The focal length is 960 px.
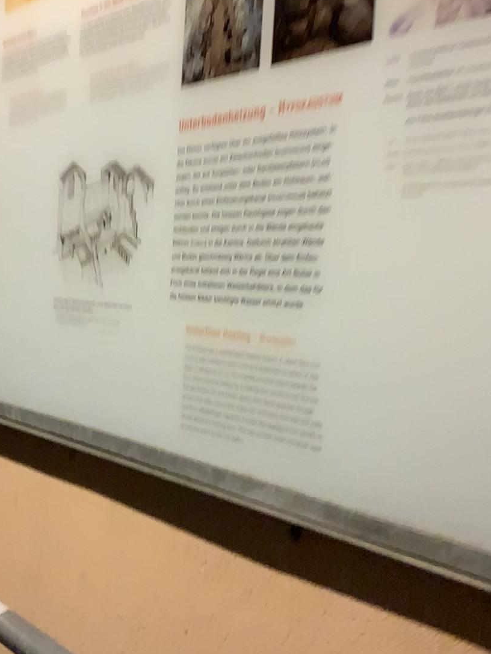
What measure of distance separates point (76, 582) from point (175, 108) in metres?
0.74

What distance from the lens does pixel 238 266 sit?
3.80ft

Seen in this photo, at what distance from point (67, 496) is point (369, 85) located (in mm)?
843

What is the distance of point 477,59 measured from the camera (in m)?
0.90

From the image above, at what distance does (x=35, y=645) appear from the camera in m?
1.27

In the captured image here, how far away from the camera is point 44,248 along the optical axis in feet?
5.17

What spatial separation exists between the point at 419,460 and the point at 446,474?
33mm

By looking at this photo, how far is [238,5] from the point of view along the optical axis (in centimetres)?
118

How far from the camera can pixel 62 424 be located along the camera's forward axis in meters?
1.52

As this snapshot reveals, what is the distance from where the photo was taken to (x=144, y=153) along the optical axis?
134 centimetres

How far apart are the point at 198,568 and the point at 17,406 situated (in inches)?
21.1

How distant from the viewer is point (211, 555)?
123 cm

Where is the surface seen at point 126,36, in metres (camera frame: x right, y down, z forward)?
(-0.18, -0.43, 1.38)

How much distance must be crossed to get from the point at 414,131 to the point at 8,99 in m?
1.01

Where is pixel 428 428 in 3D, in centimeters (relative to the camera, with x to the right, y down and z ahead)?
(17, 10, 94)

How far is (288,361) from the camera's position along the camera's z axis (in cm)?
109

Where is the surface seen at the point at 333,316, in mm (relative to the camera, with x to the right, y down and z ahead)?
(93, -12, 1035)
